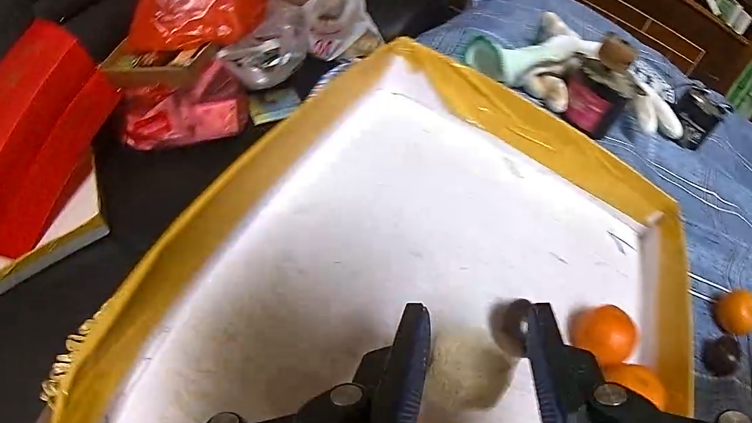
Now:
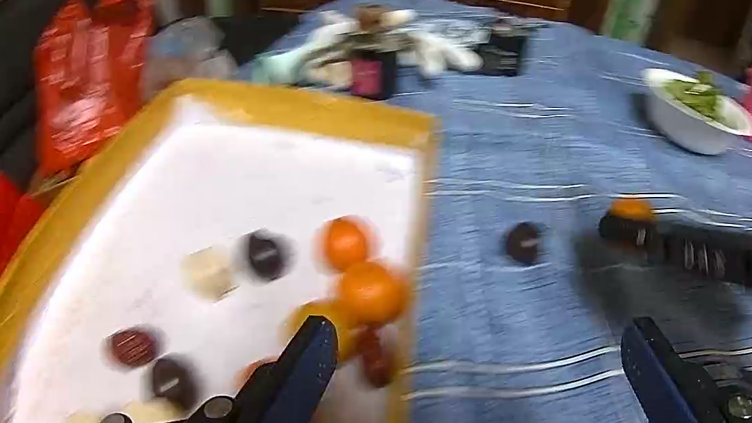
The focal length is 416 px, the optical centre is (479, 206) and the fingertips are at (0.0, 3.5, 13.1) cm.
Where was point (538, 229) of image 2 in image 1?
[738, 346]
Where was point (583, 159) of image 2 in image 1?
out of view
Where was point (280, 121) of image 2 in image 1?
[507, 135]
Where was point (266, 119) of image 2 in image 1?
[492, 126]
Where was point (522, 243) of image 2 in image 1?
[728, 356]
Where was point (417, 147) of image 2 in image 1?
[646, 223]
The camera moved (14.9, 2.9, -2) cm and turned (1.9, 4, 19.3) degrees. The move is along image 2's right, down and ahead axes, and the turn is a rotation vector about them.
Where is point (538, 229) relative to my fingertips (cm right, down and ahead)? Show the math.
Match in image 1: (738, 346)
Lens distortion: too large to triangulate
Depth ~ 26.9 cm
Right of the camera = (x - centre x) * depth / focal length = (538 - 479) * 26.9 / 416 = 3.8 cm
Down from the camera = (y - centre y) * depth / focal length = (229 - 206) * 26.9 / 416 = 1.5 cm
From the fingertips = (right, down, depth) - fingertips = (3.8, 1.5, 26.9) - (0.0, 3.5, 13.1) = (3.8, -2.0, 13.8) cm
Would closing now pinch that exact spot? no
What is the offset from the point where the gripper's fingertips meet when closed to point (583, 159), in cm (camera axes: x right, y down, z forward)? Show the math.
Match in image 1: out of view, so can't triangulate
Depth ~ 35.3 cm
Right of the camera ~ 9.1 cm
Down from the camera ~ -4.1 cm
From the fingertips = (right, down, depth) - fingertips = (9.1, -4.1, 35.3) - (0.0, 3.5, 13.1) = (9.1, -7.6, 22.2) cm
Would closing now pinch that exact spot? no
